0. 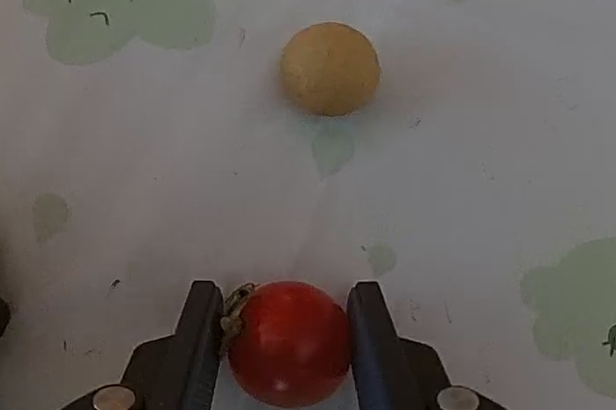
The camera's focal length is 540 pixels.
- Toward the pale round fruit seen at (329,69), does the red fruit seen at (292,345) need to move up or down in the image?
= up
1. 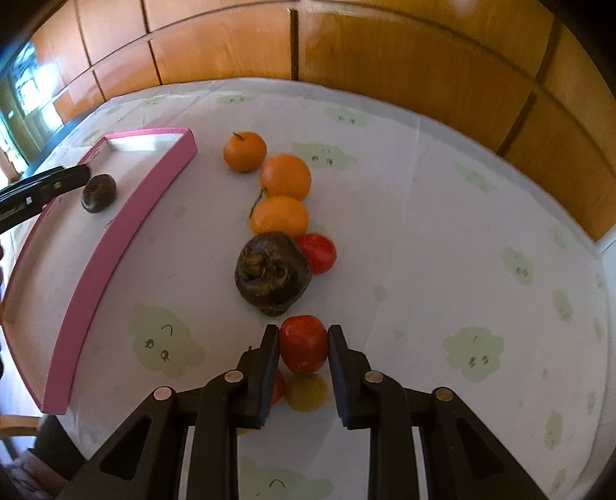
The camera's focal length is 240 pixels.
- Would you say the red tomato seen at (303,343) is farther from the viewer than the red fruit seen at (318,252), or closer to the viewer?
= closer
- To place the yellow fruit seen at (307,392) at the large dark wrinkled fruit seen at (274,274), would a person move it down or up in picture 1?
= up
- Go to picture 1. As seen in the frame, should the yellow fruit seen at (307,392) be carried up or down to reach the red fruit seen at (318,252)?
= up
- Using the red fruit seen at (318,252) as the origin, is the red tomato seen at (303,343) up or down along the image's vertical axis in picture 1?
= down
